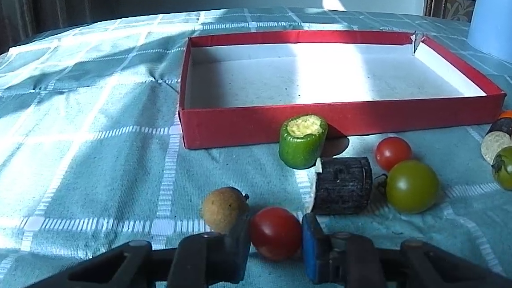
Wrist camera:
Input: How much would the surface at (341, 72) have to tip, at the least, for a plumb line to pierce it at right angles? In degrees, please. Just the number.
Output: 2
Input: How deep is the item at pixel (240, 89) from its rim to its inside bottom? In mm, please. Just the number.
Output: 32
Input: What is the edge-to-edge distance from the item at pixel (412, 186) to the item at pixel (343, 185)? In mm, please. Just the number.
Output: 15
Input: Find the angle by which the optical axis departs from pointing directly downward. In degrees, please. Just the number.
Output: 55
